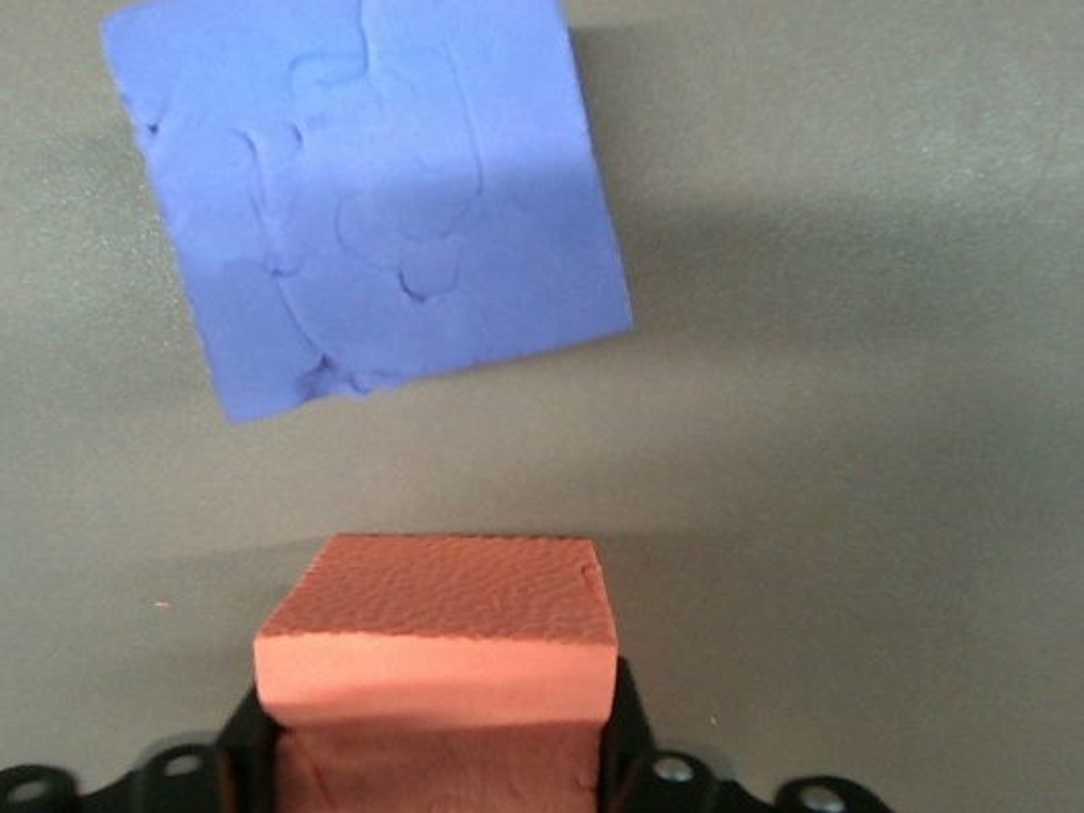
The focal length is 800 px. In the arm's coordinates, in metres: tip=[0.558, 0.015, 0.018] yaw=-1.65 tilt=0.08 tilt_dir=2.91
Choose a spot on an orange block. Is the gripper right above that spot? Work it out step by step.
Orange block: pixel (436, 664)
Spot straight below the gripper: (449, 724)
Gap right in the image: about 0.001 m
Gap up in the image: about 0.027 m
Image right, in the arm's axes = (cos(yaw), sin(yaw)) = (cos(-1.65), sin(-1.65)) = (-0.079, -0.997)
Image up, in the arm's axes = (-sin(yaw), cos(yaw)) = (0.997, -0.079)
Move = gap right * image right + gap up * image up = 0.001 * (-0.079, -0.997) + 0.027 * (0.997, -0.079) = (0.027, -0.003) m
Target = tip + move = (0.558, 0.015) + (0.027, -0.003) = (0.585, 0.012) m
Distance to move = sqrt(0.027^2 + (-0.003)^2) = 0.027 m
Lined up (within 0.02 m)? 0.027 >= 0.02, so no
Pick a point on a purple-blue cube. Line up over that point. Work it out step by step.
Purple-blue cube: pixel (364, 171)
Spot straight below the gripper: (449, 724)
Gap right in the image: about -0.005 m
Gap up in the image: about 0.104 m
Image right, in the arm's axes = (cos(yaw), sin(yaw)) = (cos(-1.65), sin(-1.65)) = (-0.079, -0.997)
Image up, in the arm's axes = (-sin(yaw), cos(yaw)) = (0.997, -0.079)
Move = gap right * image right + gap up * image up = -0.005 * (-0.079, -0.997) + 0.104 * (0.997, -0.079) = (0.104, -0.003) m
Target = tip + move = (0.558, 0.015) + (0.104, -0.003) = (0.662, 0.012) m
Distance to move = sqrt(0.104^2 + (-0.003)^2) = 0.104 m
Lined up to begin with (within 0.02 m)? 0.104 >= 0.02, so no
